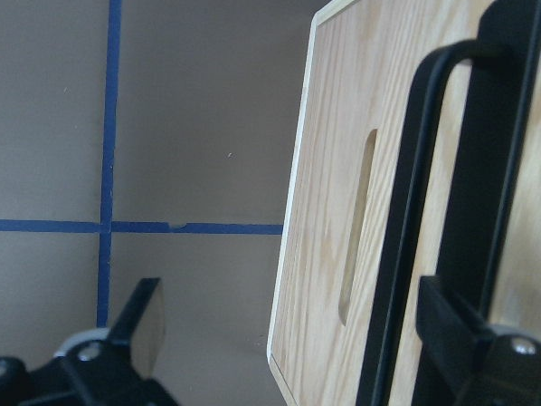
| nearest fingertip candidate the oblong notch at column 358, row 225 vs the handle at column 469, row 151 | handle |
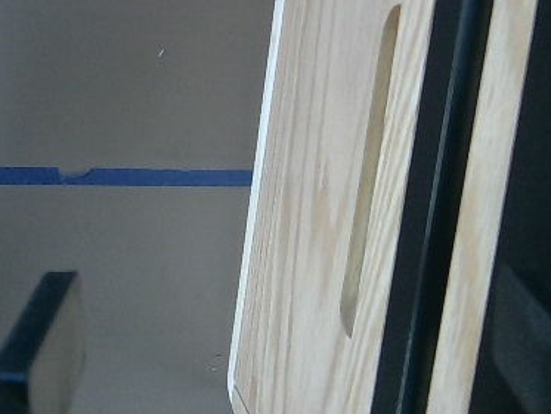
| nearest fingertip candidate the handle at column 446, row 200 vs the notch at column 372, row 172 | handle |
